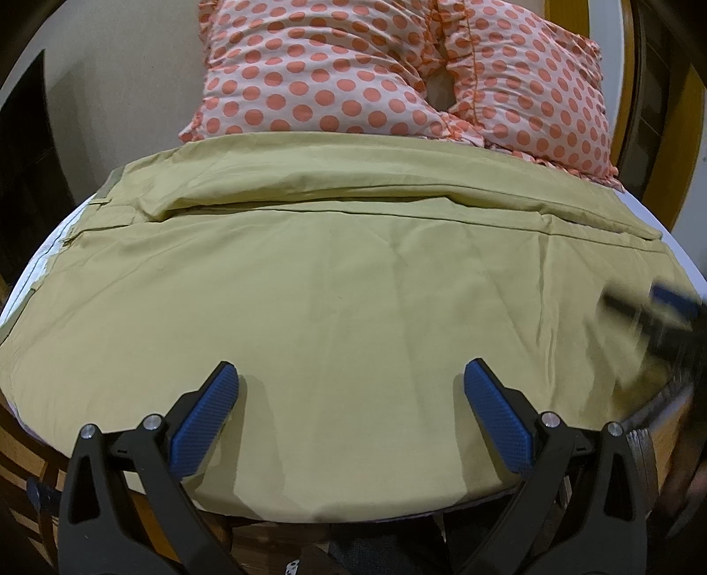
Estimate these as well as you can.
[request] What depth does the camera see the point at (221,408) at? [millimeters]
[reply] 89 millimeters
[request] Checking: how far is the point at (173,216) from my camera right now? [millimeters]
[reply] 209 millimeters
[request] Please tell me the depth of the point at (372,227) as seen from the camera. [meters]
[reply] 0.195 meters
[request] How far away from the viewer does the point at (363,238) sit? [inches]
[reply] 7.3 inches
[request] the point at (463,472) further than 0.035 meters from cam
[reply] Yes
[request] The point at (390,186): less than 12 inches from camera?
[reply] Yes
